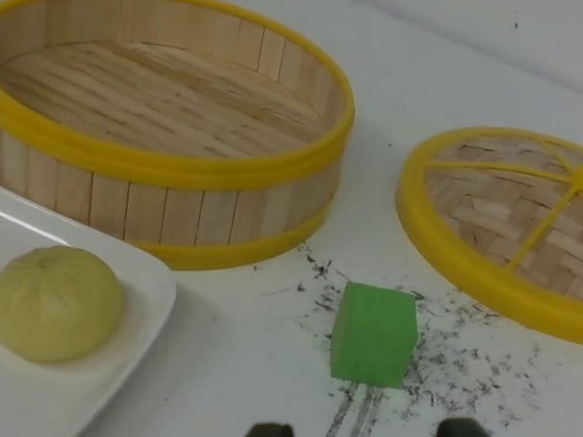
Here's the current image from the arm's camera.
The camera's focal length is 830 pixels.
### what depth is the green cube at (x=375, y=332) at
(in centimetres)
about 38.3 centimetres

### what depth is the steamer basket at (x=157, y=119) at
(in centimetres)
about 51.6 centimetres

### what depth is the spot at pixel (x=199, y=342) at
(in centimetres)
about 40.1 centimetres

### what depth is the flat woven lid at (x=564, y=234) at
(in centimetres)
about 49.2 centimetres

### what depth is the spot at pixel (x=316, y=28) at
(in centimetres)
about 75.9 centimetres

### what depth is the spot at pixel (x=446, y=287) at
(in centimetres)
about 47.7 centimetres

